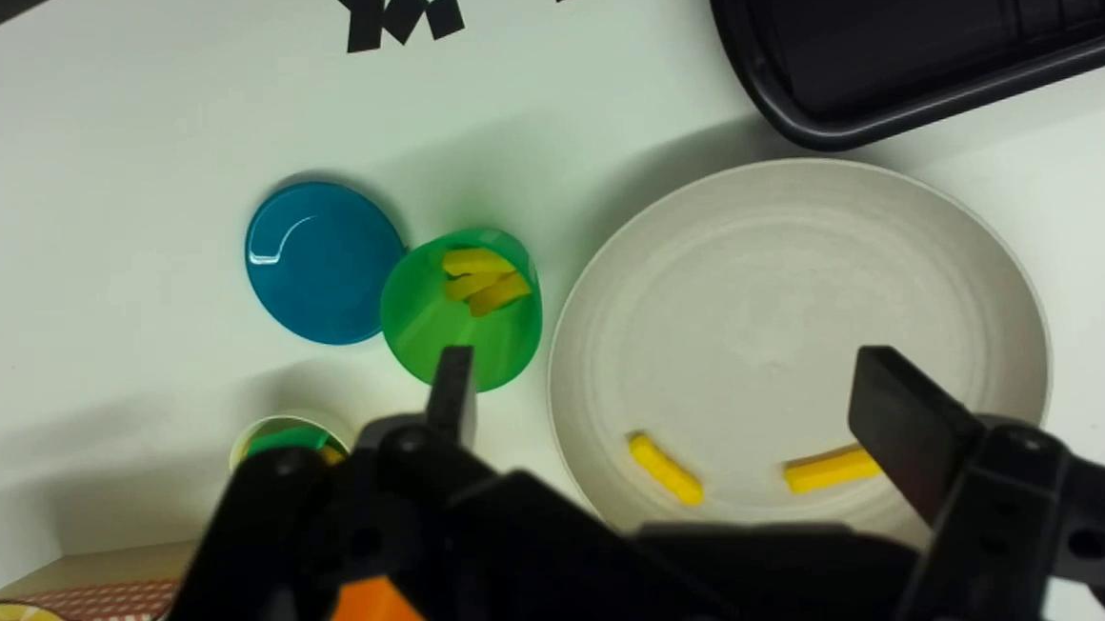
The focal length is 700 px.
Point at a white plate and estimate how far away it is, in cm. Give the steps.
Location: (771, 259)
Endpoints: (556, 333), (1049, 363)
Apparent size = sqrt((1049 - 556)**2 + (363 - 333)**2) = 494 px
Actual size ~ 24.6 cm
Depth = focal length * actual size / apparent size = 700 * 24.6 / 494 = 34.9 cm
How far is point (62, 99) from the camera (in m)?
0.402
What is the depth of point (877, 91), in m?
0.340
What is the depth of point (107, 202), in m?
0.419
